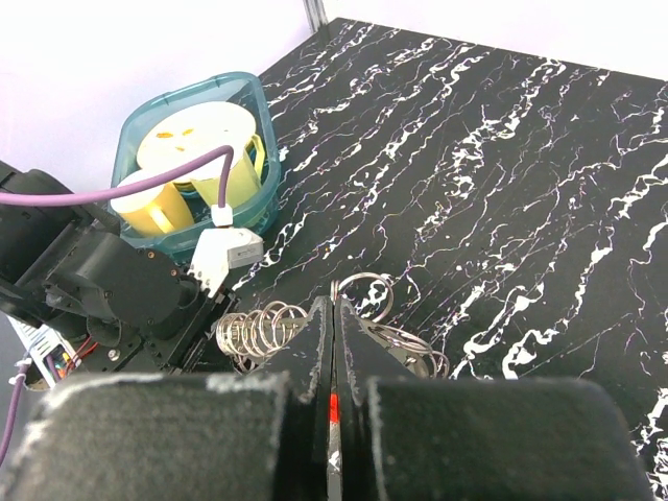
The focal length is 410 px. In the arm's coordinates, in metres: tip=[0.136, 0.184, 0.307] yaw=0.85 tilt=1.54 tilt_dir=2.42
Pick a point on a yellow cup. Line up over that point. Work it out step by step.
Yellow cup: pixel (157, 211)
Going straight down, the gripper lands at: (414, 467)
Gap right in the image ≈ -0.280 m
Gap up in the image ≈ 0.289 m
Image right, in the arm's axes = (cos(yaw), sin(yaw)) = (cos(0.85), sin(0.85)) = (0.660, 0.751)
Image up, in the arm's axes = (-sin(yaw), cos(yaw)) = (-0.751, 0.660)
Move = gap right × image right + gap up × image up = -0.280 × (0.660, 0.751) + 0.289 × (-0.751, 0.660) = (-0.402, -0.020) m
Target = tip + move = (0.136, 0.184) + (-0.402, -0.020) = (-0.266, 0.164) m
Distance to move = √((-0.402)² + (-0.020)²) = 0.402 m
Lined up before moving (within 0.02 m)? 0.402 ≥ 0.02, so no
